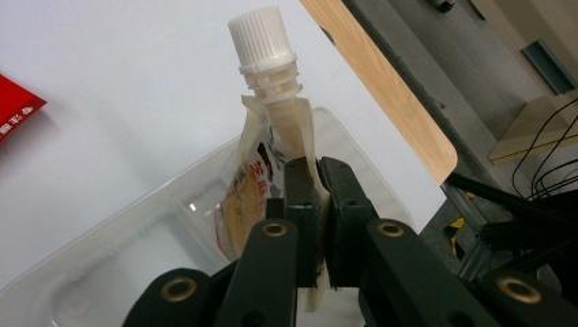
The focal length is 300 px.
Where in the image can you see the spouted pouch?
(273, 169)

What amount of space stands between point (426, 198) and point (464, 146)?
46.23 inches

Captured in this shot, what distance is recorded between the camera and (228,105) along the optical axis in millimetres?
287

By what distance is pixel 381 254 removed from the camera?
0.206 ft

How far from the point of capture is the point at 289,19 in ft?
1.144

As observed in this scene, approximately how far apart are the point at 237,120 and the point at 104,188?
12.7 cm

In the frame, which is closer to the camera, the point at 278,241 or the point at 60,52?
the point at 278,241

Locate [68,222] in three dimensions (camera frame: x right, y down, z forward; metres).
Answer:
(-0.159, 0.043, 0.213)

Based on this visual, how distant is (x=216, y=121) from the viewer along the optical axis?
278 mm

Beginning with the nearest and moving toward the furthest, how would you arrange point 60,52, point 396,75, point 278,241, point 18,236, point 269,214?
point 278,241 → point 269,214 → point 18,236 → point 60,52 → point 396,75

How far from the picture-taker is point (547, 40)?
39.37 inches

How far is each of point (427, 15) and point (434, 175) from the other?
1.470 m

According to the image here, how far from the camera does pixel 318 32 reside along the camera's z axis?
360 mm

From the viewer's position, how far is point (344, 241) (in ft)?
0.257

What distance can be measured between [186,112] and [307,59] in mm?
154

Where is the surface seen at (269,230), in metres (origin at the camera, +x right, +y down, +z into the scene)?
(-0.005, 0.016, 0.072)

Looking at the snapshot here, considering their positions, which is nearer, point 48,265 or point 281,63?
point 281,63

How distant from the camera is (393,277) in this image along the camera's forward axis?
0.057 m
